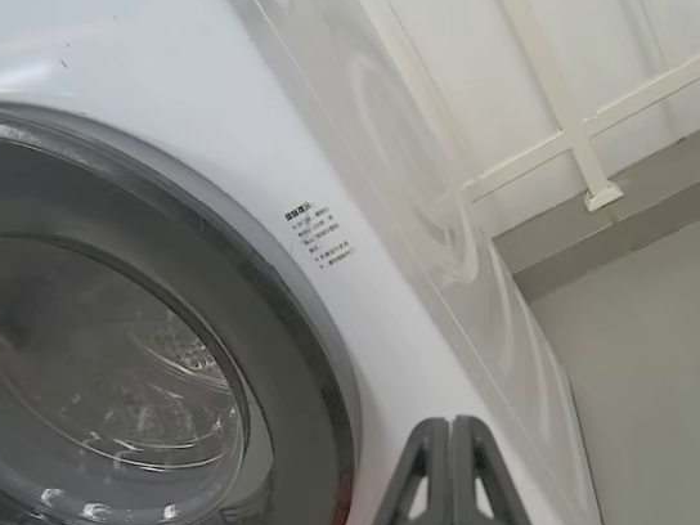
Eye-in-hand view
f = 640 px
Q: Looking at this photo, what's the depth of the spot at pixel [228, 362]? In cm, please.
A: 49.0 centimeters
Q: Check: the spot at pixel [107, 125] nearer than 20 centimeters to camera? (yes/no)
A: No
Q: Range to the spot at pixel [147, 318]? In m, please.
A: 0.547 meters
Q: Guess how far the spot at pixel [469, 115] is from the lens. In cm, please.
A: 143.9 centimeters
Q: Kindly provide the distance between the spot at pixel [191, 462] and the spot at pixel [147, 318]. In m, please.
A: 0.160 meters
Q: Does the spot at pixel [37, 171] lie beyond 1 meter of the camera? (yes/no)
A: No
